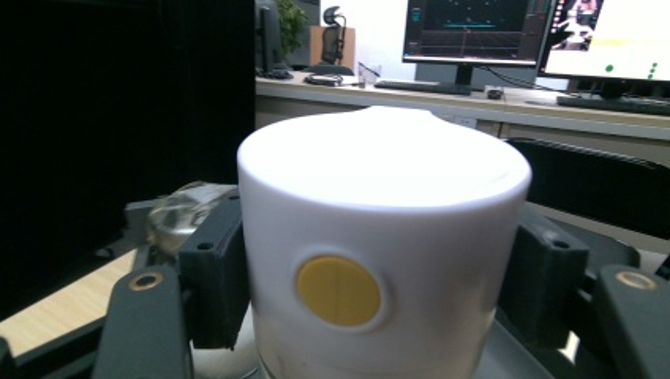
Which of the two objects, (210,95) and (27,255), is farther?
(210,95)

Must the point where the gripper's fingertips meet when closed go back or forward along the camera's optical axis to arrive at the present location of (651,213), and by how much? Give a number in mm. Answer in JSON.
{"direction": "forward", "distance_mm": 553}

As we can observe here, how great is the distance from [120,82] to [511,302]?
1.610m

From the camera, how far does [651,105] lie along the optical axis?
128.7cm

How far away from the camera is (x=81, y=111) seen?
4.065ft

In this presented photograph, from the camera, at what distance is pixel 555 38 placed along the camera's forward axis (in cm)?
142.0

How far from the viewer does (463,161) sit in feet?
0.238

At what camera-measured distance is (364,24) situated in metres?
2.858

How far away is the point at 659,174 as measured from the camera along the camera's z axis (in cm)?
62.6

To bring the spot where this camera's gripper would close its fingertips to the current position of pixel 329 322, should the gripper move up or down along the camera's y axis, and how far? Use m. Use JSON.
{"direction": "down", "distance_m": 0.020}

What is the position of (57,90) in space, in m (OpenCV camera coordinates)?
(-0.939, -0.336, 1.160)

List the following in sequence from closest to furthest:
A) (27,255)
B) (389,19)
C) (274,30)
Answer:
(27,255), (274,30), (389,19)

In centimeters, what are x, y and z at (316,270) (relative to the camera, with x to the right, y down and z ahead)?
(-0.3, 1.5, 6.4)

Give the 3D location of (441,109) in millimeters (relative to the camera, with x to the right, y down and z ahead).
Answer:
(447, -332, 1426)

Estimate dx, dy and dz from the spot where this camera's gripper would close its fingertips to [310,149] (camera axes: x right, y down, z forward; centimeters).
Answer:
(-1.4, -1.6, -3.5)

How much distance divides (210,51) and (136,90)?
1.141 feet

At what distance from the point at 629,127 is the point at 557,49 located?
0.457 metres

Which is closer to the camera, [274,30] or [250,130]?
[250,130]

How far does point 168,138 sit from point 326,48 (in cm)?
184.2

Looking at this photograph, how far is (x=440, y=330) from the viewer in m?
0.069

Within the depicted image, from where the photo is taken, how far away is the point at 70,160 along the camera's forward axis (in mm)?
1230

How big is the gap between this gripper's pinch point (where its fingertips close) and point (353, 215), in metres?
0.055

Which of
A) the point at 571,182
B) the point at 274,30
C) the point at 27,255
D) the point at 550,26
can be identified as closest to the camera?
the point at 571,182

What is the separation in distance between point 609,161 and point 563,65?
0.987m

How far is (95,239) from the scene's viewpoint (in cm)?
137.1

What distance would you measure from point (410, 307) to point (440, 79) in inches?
78.82
